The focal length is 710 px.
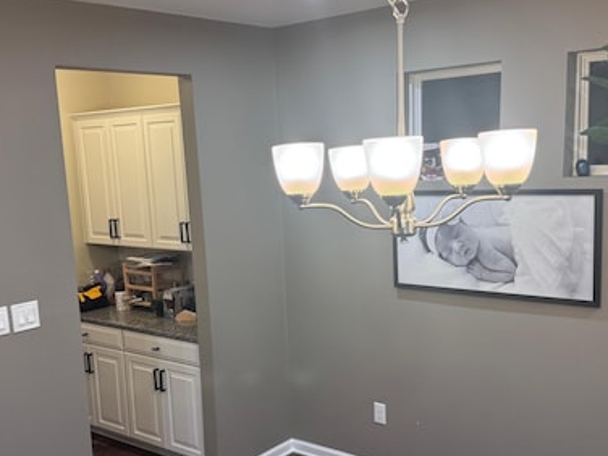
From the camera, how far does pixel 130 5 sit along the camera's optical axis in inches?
131

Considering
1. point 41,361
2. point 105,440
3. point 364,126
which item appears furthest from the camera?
point 105,440

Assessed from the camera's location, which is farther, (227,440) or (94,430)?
(94,430)

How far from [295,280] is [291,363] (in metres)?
0.53

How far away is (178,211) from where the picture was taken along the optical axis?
4237 millimetres

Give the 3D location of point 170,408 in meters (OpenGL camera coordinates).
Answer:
(-0.79, -1.07, -4.14)

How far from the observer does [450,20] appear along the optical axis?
3.44m

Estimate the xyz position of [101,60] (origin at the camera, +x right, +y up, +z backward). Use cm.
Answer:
(-92, 76, -326)

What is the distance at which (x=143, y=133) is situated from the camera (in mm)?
4331

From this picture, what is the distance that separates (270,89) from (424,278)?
4.61 feet

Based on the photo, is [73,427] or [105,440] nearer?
[73,427]

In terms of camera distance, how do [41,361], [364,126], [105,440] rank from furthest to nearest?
[105,440] → [364,126] → [41,361]

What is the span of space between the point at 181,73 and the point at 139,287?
162 cm

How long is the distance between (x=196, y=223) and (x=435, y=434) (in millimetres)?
1705

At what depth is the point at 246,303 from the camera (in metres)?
4.03

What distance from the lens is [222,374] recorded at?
12.8 ft

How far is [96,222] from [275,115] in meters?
1.55

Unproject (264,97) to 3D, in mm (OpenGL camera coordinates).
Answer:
(-226, 738, -4071)

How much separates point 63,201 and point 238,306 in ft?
4.06

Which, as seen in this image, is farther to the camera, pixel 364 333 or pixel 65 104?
pixel 65 104

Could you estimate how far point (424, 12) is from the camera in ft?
11.5

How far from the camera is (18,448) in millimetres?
2992

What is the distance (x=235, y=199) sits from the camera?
12.9 feet
